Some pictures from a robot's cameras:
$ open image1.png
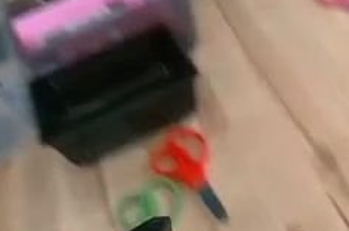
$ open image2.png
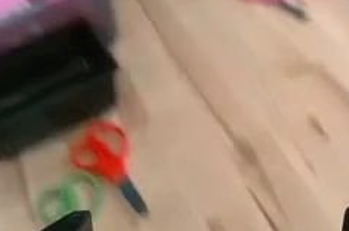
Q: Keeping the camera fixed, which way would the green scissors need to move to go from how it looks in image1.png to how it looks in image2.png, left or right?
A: left
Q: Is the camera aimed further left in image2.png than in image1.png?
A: no
